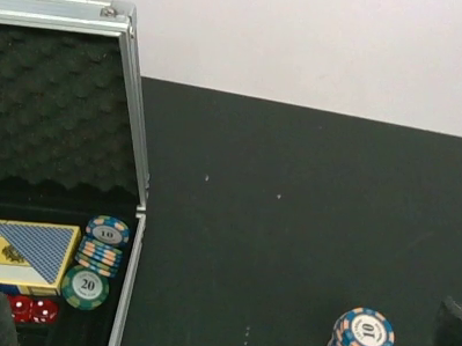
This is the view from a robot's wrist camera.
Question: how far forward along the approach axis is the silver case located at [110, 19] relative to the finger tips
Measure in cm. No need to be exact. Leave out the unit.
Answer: 22

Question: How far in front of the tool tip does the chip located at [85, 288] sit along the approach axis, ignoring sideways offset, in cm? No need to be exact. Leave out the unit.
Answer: 23

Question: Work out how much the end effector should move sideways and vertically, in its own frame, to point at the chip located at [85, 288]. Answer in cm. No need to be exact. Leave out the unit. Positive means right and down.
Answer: (-12, 19)

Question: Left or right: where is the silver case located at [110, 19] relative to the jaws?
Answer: left

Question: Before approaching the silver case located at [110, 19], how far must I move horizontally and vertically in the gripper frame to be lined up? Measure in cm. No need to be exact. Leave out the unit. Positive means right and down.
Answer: (-7, -3)

